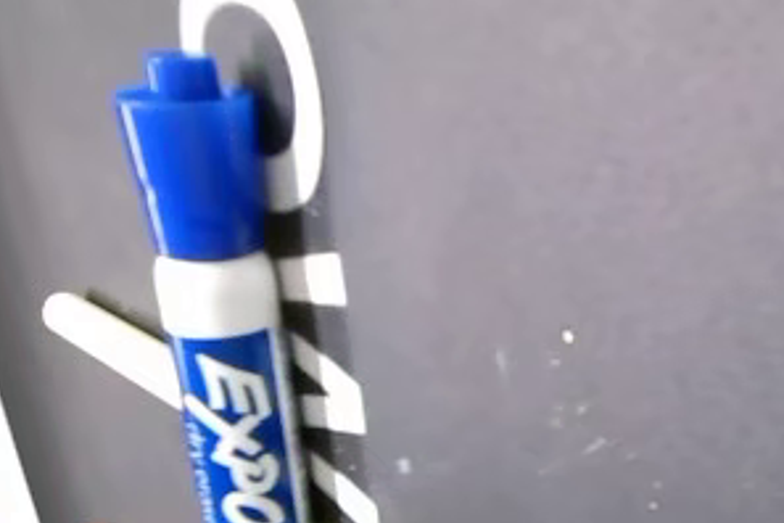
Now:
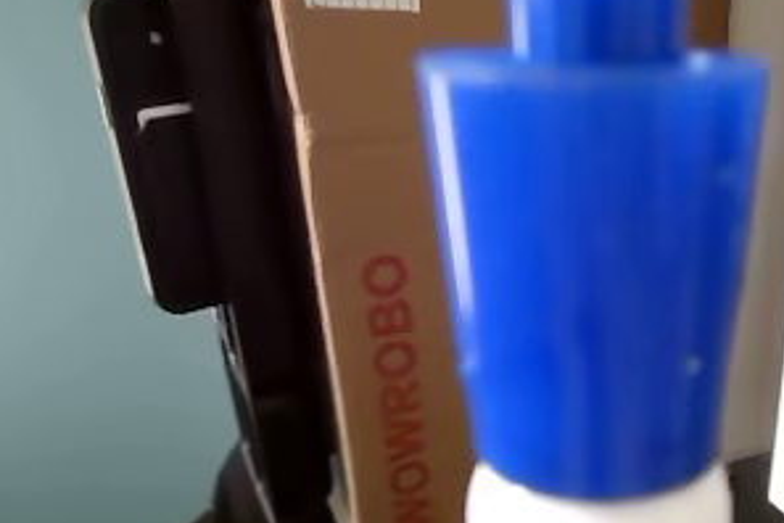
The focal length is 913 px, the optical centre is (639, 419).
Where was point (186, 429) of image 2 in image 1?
out of view
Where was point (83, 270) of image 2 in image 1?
out of view
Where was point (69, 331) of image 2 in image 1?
out of view
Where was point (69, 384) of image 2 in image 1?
out of view
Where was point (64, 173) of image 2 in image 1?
out of view
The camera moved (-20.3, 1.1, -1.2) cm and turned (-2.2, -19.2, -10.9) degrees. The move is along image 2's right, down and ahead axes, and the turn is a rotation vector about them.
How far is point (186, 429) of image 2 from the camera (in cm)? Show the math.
Same point in image 1: out of view, so can't triangulate
Estimated depth: about 268.2 cm
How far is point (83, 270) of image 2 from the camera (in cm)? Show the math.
Same point in image 1: out of view, so can't triangulate
Estimated depth: about 237.6 cm
